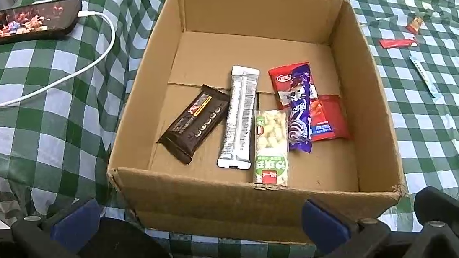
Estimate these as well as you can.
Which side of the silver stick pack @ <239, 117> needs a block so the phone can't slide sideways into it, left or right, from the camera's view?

Left.

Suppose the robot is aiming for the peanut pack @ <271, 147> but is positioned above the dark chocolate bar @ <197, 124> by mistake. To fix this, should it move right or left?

Right.

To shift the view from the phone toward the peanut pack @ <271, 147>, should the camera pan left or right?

Right.

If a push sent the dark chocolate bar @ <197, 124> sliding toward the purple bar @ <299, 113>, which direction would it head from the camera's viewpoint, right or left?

Right.

